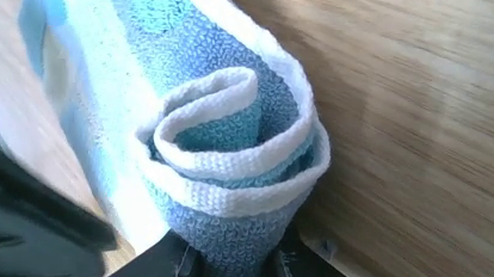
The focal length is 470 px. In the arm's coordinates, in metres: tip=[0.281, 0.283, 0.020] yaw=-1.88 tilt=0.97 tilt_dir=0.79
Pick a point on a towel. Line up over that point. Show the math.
Towel: pixel (195, 131)
Spot straight below the gripper: (259, 203)
Offset right in the picture ≈ 0.016 m (as if seen from straight overhead; perspective puts the point's pixel left of the landing spot)
Offset up in the picture ≈ 0.042 m
Picture right, in the arm's axes = (cos(yaw), sin(yaw)) = (cos(-1.88), sin(-1.88)) = (-0.304, -0.953)
Picture up, in the arm's axes = (-sin(yaw), cos(yaw)) = (0.953, -0.304)
Move = offset right · picture right + offset up · picture up = 0.016 · (-0.304, -0.953) + 0.042 · (0.953, -0.304) = (0.035, -0.028) m
Target = tip + move = (0.281, 0.283) + (0.035, -0.028) = (0.316, 0.255) m
Length of the move = √(0.035² + (-0.028)²) = 0.045 m
Lined up to begin with (within 0.02 m)? 0.045 ≥ 0.02, so no
